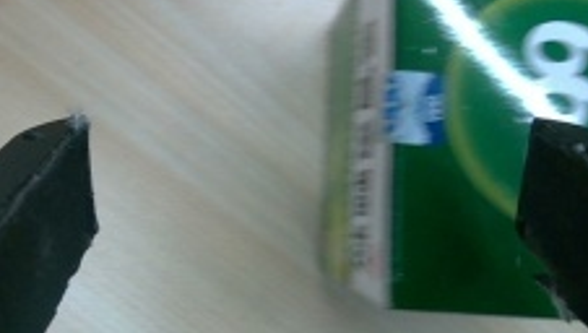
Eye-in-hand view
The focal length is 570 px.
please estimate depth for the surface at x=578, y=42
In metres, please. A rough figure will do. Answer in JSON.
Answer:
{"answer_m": 0.12}
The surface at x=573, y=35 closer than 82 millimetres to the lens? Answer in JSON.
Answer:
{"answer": false}
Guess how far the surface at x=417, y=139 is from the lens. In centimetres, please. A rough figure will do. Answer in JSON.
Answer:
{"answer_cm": 12}
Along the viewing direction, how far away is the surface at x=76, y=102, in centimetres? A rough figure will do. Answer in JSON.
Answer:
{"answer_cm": 18}
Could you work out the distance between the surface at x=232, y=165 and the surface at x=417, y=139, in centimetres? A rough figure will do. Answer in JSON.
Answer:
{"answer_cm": 8}
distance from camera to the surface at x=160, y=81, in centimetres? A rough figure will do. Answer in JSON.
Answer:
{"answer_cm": 19}
